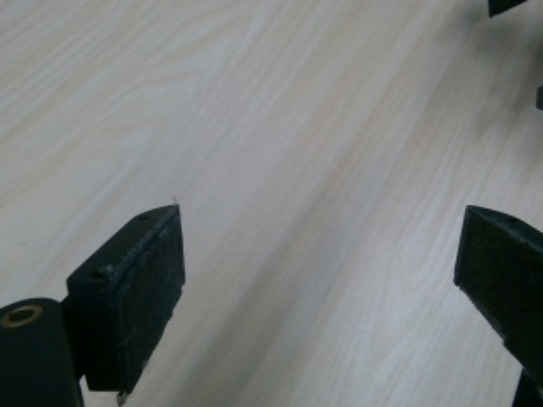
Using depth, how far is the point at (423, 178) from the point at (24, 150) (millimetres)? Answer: They're about 219 millimetres apart.
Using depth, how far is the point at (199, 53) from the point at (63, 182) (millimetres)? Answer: They're about 110 millimetres apart.
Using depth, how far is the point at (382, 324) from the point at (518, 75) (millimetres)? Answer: They're about 207 millimetres apart.
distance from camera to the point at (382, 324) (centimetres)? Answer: About 18.2 centimetres from the camera.
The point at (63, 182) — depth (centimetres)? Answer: Its depth is about 19.2 centimetres.
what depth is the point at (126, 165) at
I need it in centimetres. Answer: Its depth is about 19.9 centimetres.
